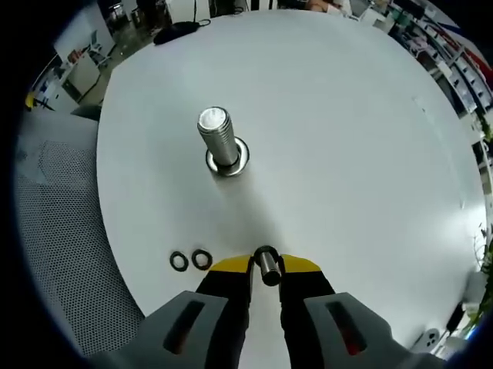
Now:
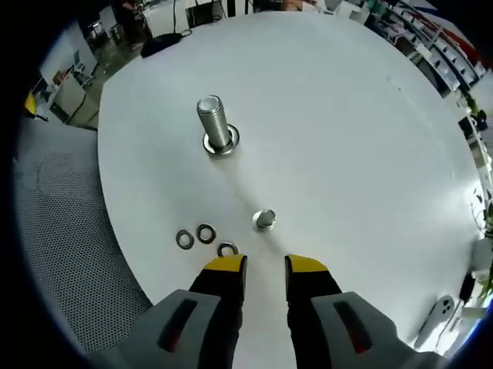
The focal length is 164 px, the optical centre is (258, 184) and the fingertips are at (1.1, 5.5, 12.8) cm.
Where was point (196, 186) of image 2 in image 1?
[195, 206]
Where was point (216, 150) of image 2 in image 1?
[220, 169]
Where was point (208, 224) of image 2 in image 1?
[205, 250]
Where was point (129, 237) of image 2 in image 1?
[123, 247]
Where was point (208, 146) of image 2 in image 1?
[212, 164]
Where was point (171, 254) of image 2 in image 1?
[165, 272]
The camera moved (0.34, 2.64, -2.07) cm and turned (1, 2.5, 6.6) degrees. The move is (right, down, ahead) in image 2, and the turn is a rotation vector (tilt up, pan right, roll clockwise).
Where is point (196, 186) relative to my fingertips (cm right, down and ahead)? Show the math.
Same point in image 1: (195, 206)
Lens distortion: small
Corrected for the turn = (195, 206) rotated by (-1, -2.5, -6.6) degrees = (190, 217)
Parallax in y = 217 − 186 = 31 px
Pixels from centre = 217 − 184 = 33 px
Depth = (focal length × move down − pixels from centre × move ahead) / parallax = (164 × 2.64 − 33 × (-2.07)) / 31 = (432.96 − (-68.31)) / 31 = 501.27 / 31 = 16.2 cm
Right of the camera ≈ -6.6 cm
Down from the camera ≈ 0.2 cm
Offset = (right, down, depth) − fingertips = (-6.6, 0.2, 16.2) − (1.1, 5.5, 12.8) = (-7.7, -5.3, 3.4) cm
Is that point where the fingertips would close? no
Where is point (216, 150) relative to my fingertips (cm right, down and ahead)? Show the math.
Same point in image 1: (220, 169)
Lens distortion: small
Corrected for the turn = (220, 169) rotated by (-1, -2.5, -6.6) degrees = (211, 177)
Parallax in y = 177 − 150 = 27 px
Pixels from centre = 177 − 184 = -7 px
Depth = (focal length × move down − pixels from centre × move ahead) / parallax = (164 × 2.64 − (-7) × (-2.07)) / 27 = (432.96 − 14.49) / 27 = 418.47 / 27 = 15.5 cm
Right of the camera ≈ -4.2 cm
Down from the camera ≈ -3.4 cm
Offset = (right, down, depth) − fingertips = (-4.2, -3.4, 15.5) − (1.1, 5.5, 12.8) = (-5.3, -8.9, 2.7) cm
Is that point where the fingertips would close? no
